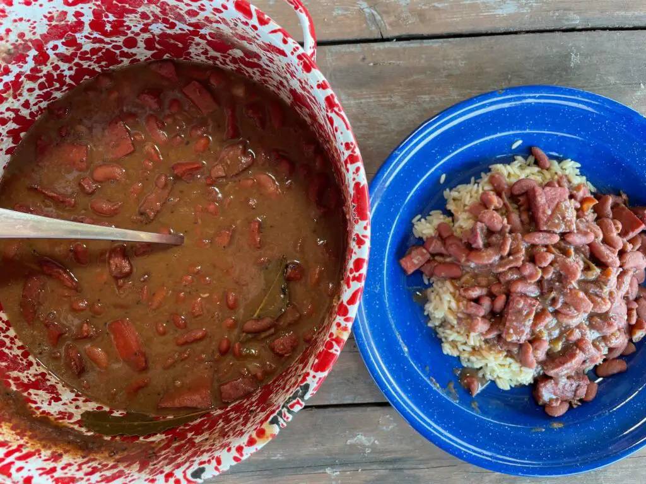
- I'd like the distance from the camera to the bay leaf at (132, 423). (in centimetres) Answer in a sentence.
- From where the picture was taken, the bay leaf at (132, 423) is about 45.8 cm away.
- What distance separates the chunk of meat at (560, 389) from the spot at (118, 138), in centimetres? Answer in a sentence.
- distance from the chunk of meat at (560, 389) to the spot at (118, 138) is roughly 36.3 cm
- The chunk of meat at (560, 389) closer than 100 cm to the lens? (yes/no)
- Yes.
